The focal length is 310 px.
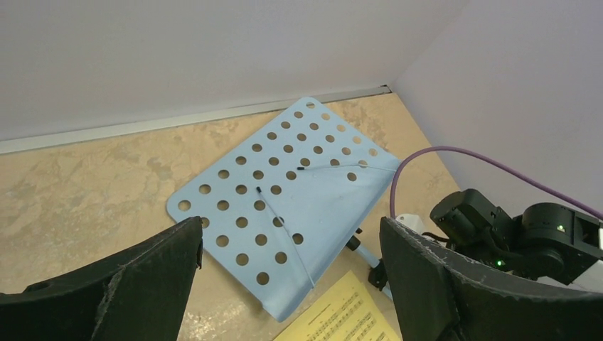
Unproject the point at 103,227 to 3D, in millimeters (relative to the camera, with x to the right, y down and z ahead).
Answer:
(-295, 79, 440)

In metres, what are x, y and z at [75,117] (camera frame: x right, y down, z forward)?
(-0.365, -0.088, 0.476)

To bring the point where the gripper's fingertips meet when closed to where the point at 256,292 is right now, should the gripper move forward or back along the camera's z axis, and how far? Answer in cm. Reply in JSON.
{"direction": "forward", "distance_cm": 30.4}

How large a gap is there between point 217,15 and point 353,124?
1.407ft

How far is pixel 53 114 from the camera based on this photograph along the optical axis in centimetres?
45.3

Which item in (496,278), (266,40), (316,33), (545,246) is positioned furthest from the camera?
(316,33)

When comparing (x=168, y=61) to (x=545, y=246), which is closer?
(x=545, y=246)

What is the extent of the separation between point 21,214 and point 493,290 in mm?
546

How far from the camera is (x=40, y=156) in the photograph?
44.8cm

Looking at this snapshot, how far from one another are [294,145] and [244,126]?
11.1cm

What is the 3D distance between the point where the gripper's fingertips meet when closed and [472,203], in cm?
32.5

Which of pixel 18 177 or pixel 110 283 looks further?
pixel 18 177

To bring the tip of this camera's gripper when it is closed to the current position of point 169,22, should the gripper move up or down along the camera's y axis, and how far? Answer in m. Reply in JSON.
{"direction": "up", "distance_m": 0.232}

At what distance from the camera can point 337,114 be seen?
76.7 cm

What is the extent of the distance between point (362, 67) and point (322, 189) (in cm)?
36.8

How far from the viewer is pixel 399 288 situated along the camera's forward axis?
0.12 metres

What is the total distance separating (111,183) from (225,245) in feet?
0.66

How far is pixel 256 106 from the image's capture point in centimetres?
67.0

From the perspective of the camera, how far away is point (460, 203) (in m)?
0.39

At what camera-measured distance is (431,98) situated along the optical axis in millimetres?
872

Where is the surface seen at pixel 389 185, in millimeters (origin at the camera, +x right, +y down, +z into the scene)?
(196, 30, 723)

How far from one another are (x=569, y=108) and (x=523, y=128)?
9.0 cm

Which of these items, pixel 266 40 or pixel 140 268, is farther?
pixel 266 40

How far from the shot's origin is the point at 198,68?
51.2 centimetres

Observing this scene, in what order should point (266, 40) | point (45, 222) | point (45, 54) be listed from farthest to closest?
1. point (266, 40)
2. point (45, 222)
3. point (45, 54)

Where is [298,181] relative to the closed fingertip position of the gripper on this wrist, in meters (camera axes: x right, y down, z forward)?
(-0.007, -0.009, 0.426)

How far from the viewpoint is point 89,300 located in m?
0.07
